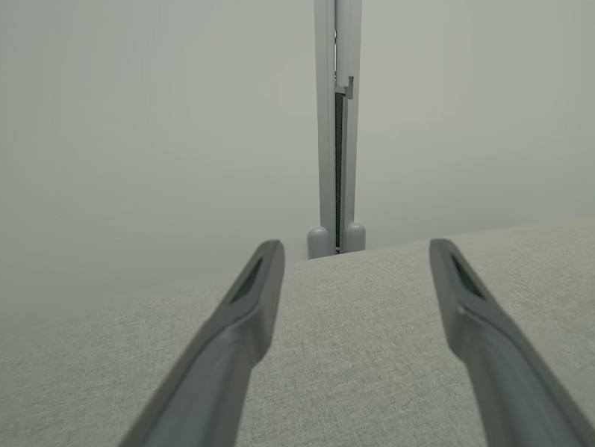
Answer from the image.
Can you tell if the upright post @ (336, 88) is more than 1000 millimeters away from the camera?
No.
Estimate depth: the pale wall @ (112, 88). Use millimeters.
I'd estimate 556 millimeters.
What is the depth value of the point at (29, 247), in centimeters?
It's roughly 62.8 centimeters from the lens.
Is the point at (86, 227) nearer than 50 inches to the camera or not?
Yes.
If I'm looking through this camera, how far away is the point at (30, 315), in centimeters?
That's 33.0 centimeters.
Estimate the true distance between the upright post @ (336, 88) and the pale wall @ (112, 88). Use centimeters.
The distance is about 32.7 centimeters.
